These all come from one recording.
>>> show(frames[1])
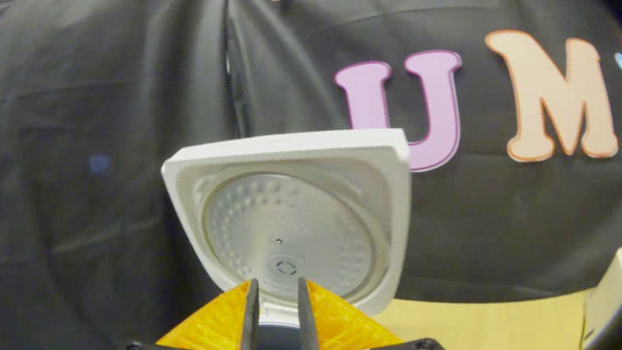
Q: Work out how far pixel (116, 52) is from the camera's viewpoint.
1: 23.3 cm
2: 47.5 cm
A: 2
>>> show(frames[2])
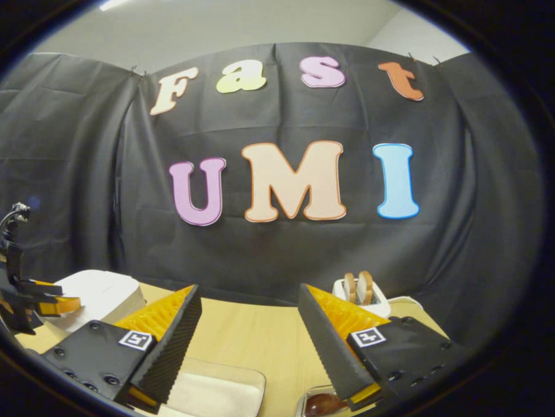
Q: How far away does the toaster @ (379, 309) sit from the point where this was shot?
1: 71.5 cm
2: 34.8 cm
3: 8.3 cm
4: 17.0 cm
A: 2
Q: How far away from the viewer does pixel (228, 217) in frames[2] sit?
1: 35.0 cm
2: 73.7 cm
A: 2
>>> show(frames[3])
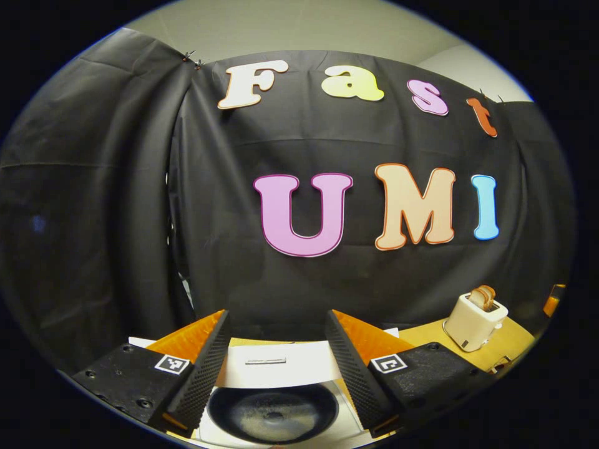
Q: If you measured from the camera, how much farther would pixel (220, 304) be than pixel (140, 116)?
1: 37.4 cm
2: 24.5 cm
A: 2
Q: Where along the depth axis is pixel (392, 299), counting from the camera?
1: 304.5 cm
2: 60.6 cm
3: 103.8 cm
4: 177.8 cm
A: 2
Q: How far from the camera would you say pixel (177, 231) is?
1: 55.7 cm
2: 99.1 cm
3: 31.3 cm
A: 1
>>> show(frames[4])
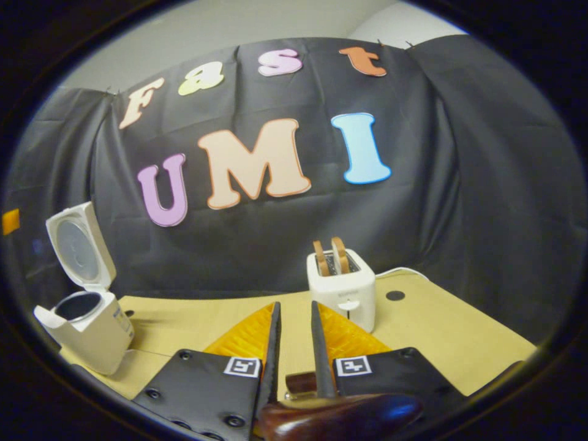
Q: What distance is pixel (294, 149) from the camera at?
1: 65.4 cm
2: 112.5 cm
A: 1
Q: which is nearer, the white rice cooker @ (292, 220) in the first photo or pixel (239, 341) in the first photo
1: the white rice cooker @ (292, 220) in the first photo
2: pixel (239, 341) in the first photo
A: 2
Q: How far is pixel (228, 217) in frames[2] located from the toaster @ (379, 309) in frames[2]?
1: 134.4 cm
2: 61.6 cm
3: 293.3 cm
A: 2
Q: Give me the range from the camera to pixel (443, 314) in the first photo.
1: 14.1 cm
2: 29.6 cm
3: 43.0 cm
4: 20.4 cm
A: 3
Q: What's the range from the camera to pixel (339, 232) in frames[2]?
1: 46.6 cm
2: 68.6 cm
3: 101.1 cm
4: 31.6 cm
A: 2
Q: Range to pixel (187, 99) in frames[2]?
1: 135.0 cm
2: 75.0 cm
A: 2
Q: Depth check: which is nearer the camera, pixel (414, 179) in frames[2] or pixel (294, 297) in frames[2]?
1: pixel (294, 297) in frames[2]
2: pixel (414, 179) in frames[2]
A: 2
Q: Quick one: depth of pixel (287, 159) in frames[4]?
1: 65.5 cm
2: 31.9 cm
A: 1
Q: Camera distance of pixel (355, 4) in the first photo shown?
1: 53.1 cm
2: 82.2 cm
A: 1
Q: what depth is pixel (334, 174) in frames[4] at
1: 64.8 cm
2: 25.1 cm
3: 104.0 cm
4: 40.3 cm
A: 1
